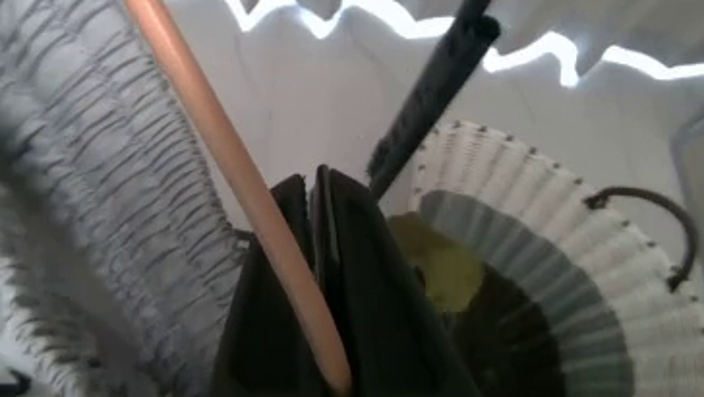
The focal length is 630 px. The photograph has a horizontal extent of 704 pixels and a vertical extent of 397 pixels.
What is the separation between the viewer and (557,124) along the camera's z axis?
1.47 meters

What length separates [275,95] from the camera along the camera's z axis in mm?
1324

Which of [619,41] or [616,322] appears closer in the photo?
[616,322]

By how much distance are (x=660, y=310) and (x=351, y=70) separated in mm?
792

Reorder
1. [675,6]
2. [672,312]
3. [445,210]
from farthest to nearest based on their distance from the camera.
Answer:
1. [675,6]
2. [445,210]
3. [672,312]

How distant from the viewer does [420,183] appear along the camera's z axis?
0.88m

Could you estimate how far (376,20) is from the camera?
1429 millimetres

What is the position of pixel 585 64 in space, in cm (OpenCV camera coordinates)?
(51.2, -29.8, 149.2)

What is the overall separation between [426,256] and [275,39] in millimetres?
837

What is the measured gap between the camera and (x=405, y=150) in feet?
2.28

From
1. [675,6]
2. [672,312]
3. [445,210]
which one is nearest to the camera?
[672,312]

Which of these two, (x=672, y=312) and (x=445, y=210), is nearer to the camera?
(x=672, y=312)

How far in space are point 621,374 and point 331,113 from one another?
0.73 metres

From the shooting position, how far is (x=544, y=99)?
147.7cm

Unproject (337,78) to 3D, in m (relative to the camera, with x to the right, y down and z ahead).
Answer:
(-0.037, -0.259, 1.369)

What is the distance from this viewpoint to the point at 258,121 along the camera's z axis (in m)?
1.30

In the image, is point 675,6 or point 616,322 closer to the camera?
point 616,322

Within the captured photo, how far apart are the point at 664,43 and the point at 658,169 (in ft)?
0.89

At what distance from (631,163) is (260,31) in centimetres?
86.7

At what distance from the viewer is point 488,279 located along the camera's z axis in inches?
41.98

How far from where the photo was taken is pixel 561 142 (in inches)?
57.17

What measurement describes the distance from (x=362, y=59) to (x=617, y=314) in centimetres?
75.8

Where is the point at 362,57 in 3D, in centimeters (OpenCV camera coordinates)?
(1.7, -30.9, 139.6)
